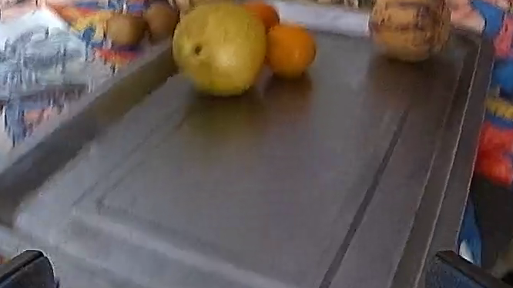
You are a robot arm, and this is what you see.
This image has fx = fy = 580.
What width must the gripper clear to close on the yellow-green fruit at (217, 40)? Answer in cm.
Approximately 5.1 centimeters.
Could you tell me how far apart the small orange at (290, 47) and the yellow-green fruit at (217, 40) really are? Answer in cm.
Approximately 5.3 centimeters.
